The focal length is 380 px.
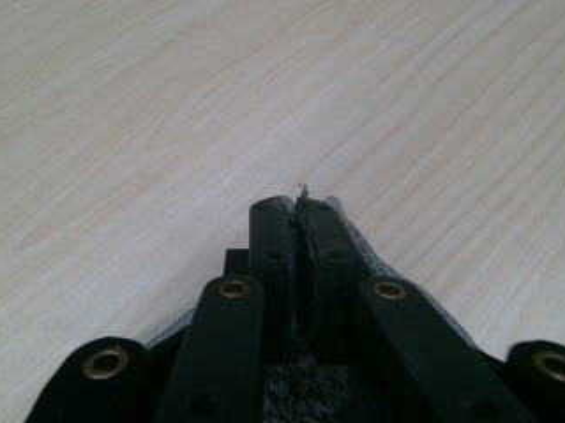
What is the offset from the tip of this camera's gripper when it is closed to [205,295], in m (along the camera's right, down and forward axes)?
(-0.016, 0.008, -0.041)

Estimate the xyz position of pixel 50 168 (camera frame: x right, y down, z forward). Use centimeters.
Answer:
(-11.4, -2.1, 18.0)

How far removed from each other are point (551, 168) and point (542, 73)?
0.054 metres

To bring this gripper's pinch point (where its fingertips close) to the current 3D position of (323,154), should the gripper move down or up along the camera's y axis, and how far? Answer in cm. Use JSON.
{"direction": "up", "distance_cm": 3.4}

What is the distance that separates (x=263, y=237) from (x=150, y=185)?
101mm

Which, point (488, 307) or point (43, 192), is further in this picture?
point (43, 192)

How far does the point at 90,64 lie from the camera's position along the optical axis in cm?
20.4

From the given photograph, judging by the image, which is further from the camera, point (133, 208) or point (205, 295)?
point (133, 208)

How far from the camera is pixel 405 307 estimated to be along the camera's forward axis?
72 millimetres

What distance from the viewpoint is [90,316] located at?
15.3 cm

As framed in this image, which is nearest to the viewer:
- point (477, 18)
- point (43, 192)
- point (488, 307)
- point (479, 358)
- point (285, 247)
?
point (479, 358)

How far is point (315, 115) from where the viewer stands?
18.8 cm

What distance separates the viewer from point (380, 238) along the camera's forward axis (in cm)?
16.4

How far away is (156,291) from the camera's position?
6.18 inches

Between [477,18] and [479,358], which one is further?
[477,18]

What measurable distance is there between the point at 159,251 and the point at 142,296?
0.021 m

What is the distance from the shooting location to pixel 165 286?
15.8cm

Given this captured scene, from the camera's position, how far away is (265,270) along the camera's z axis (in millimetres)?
84

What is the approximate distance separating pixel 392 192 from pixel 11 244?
174 mm

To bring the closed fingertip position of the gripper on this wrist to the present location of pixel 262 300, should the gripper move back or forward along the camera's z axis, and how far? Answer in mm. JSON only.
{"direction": "back", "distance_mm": 42}

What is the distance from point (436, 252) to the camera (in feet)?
0.531

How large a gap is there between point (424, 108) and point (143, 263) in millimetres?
149

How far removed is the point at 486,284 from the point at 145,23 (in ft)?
0.716

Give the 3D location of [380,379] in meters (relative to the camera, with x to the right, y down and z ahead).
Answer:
(0.017, 0.029, 0.067)

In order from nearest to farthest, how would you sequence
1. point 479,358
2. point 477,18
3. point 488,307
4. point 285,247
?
point 479,358 → point 285,247 → point 488,307 → point 477,18

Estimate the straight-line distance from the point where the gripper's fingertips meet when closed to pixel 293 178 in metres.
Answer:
0.066

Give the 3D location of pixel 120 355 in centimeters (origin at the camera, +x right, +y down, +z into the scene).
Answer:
(-2.6, 2.3, 6.0)
